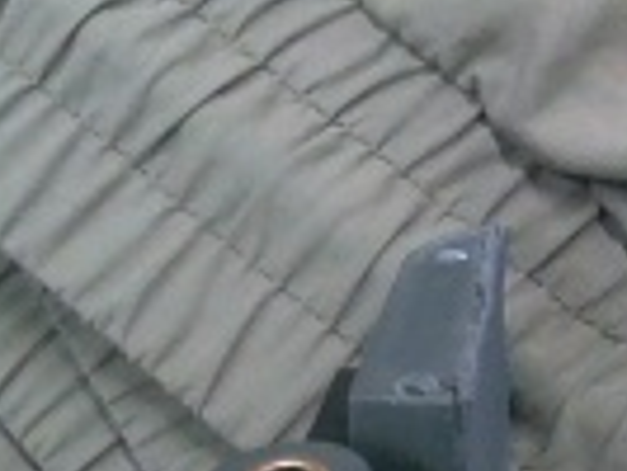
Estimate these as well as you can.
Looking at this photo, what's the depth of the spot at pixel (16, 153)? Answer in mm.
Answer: 134
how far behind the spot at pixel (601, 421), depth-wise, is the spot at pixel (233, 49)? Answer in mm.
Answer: 37
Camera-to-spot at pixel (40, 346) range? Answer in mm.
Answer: 130
